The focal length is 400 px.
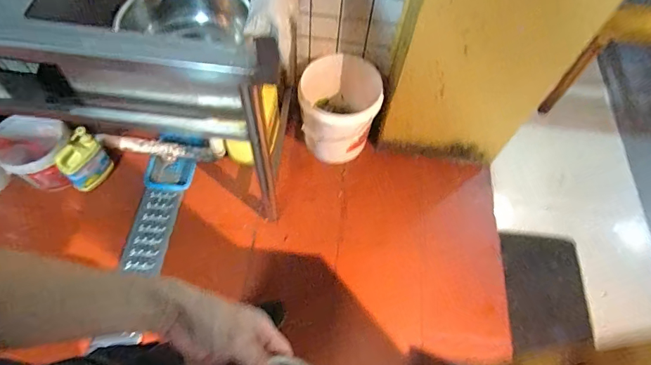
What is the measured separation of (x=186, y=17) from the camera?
1.159 meters

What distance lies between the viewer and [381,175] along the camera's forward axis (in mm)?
1609

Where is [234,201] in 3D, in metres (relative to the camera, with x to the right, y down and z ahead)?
(-0.353, 0.075, 1.561)

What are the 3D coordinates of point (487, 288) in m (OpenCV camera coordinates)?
(0.584, 0.384, 1.449)

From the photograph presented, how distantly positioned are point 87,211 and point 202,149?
1.678ft

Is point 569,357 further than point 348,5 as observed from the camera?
No

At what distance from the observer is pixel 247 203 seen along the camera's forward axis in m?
1.552

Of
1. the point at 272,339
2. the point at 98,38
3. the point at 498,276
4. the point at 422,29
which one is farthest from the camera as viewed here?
the point at 498,276

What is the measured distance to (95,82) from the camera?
0.954 m

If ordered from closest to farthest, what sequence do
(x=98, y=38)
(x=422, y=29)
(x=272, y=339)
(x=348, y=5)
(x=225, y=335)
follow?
1. (x=225, y=335)
2. (x=272, y=339)
3. (x=98, y=38)
4. (x=422, y=29)
5. (x=348, y=5)

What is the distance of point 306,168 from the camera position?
1558mm

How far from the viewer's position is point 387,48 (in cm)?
146.9

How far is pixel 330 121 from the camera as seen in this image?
1.450 meters

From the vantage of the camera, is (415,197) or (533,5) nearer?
(533,5)

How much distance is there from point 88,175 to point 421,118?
1224 millimetres

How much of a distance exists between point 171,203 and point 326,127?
644 mm

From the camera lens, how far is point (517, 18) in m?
1.132

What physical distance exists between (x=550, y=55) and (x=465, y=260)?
2.480 feet

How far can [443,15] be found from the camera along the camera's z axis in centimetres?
115.1

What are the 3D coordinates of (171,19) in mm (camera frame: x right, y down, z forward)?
(-445, -471, 1160)

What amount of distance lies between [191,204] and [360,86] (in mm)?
821

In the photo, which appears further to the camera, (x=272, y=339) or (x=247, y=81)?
(x=247, y=81)

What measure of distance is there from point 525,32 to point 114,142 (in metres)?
1.475
